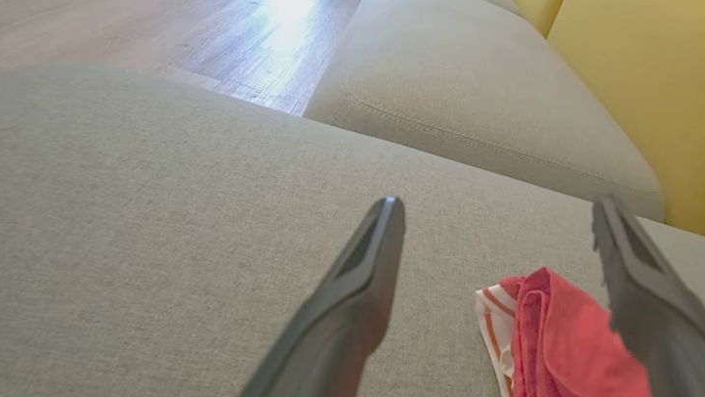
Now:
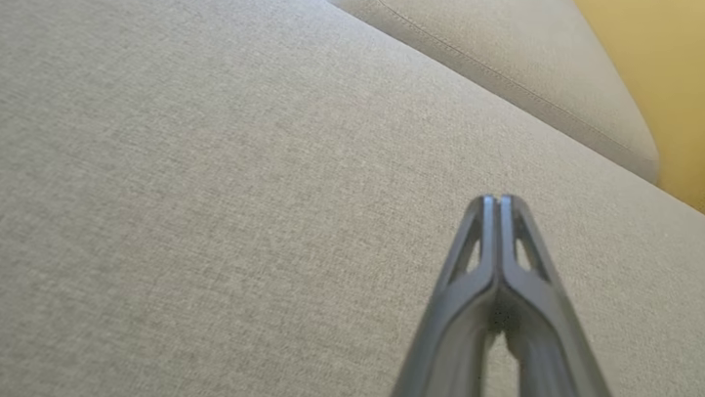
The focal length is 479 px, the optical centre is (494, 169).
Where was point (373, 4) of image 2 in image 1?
[348, 103]
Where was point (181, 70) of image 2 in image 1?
[145, 232]
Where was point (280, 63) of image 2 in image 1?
[244, 198]
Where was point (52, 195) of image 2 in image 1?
[22, 392]
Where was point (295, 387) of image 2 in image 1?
out of view
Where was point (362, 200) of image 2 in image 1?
hidden
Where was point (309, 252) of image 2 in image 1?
hidden
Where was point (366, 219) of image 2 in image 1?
hidden
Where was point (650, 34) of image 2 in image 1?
[631, 65]
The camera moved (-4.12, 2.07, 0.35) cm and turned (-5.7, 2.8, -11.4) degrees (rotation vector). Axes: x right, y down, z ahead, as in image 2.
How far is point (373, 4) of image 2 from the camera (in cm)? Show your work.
Same point in image 1: (348, 103)
Lens distortion: small
Corrected for the turn = (348, 103) rotated by (5.7, -2.8, 11.4) degrees = (340, 21)
Parallax in x = 340 - 373 = -33 px
Pixels from centre = 340 - 494 = -154 px
Depth = (focal length * move right - pixels from centre * move ahead) / parallax = (479 * (-4.12) - (-154) * 0.35) / (-33) = (-1973.48 - (-53.9)) / (-33) = -1919.58 / (-33) = 58.2 cm
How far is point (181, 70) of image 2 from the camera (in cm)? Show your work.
Same point in image 1: (145, 232)
Lens distortion: too large to triangulate
Estimated depth ≈ 24.2 cm
